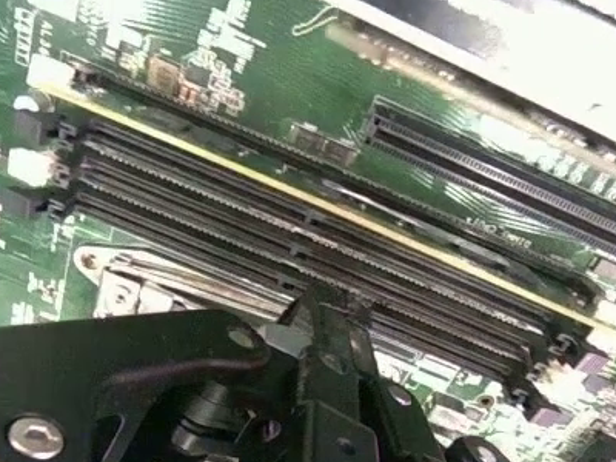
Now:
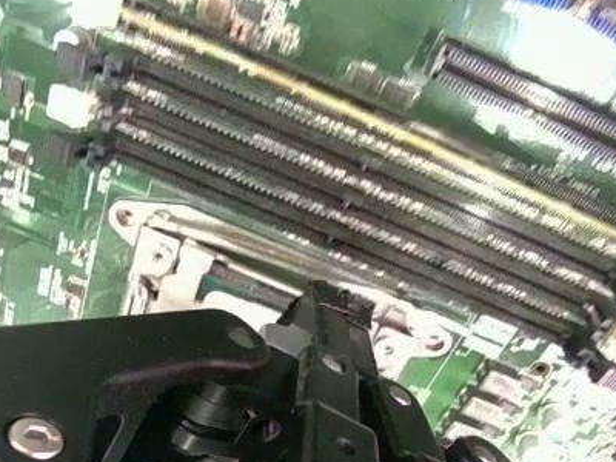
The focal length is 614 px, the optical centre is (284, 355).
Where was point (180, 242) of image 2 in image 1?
[141, 285]
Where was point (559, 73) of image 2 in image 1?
[488, 136]
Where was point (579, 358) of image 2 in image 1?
[515, 396]
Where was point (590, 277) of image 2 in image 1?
[525, 321]
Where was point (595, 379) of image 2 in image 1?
[528, 418]
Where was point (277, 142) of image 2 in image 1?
[228, 196]
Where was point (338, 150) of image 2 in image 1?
[284, 203]
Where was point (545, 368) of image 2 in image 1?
[490, 401]
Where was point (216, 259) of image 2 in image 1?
[175, 300]
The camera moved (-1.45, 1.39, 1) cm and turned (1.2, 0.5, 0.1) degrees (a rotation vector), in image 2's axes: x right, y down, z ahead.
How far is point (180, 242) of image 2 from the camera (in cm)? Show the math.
In image 1: (141, 285)
Lens distortion: small
Corrected for the turn = (141, 285) rotated by (-1.2, -0.5, -0.1) degrees = (136, 298)
Parallax in y = 298 - 242 = 56 px
Pixels from centre = 298 - 355 = -57 px
Depth = (focal length * move down - pixels from centre * move ahead) / parallax = (614 * 1.39 - (-57) * 1) / 56 = (853.46 - (-57)) / 56 = 910.46 / 56 = 16.3 cm
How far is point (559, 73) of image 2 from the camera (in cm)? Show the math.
In image 1: (488, 136)
Lens distortion: small
Corrected for the turn = (488, 136) rotated by (-1.2, -0.5, -0.1) degrees = (480, 151)
Parallax in x = 480 - 559 = -79 px
Pixels from centre = 480 - 284 = 196 px
Depth = (focal length * move right - pixels from centre * move ahead) / parallax = (614 * (-1.45) - 196 * 1) / (-79) = (-890.3 - 196) / (-79) = -1086.3 / (-79) = 13.8 cm
